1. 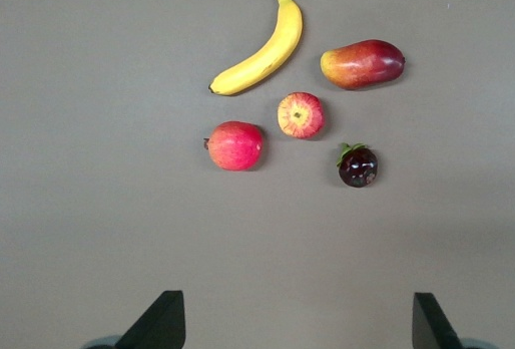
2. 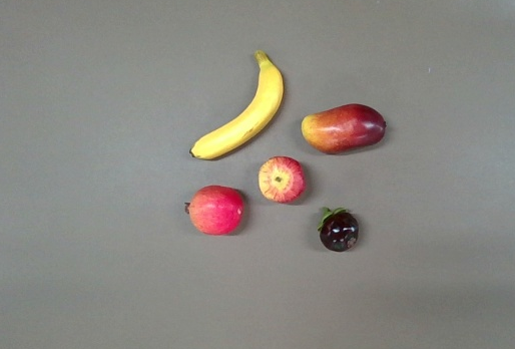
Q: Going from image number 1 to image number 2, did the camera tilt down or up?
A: up
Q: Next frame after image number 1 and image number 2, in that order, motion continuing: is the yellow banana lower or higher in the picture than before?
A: lower
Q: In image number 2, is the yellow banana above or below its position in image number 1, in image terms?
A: below
